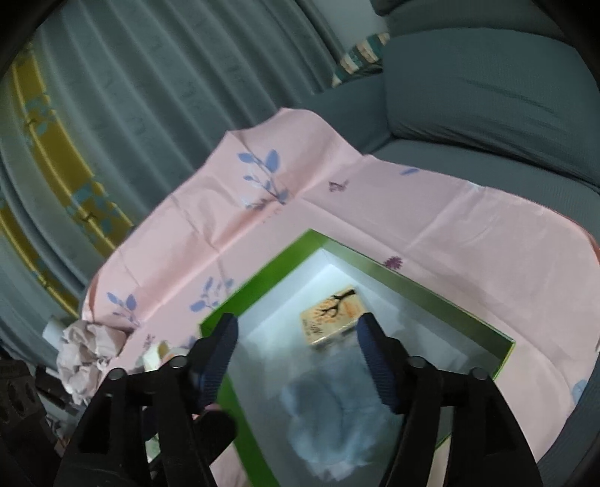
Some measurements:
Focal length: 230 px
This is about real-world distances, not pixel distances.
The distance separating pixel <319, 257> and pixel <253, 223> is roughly 12.4 inches.
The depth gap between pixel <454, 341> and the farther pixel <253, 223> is 16.9 inches.
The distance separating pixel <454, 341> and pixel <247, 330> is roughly 10.5 inches.
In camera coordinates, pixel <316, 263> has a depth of 13.1 inches.
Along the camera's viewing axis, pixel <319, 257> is 13.0 inches out.
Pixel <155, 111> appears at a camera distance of 28.7 inches.
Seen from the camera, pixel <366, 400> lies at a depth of 4.9 inches.
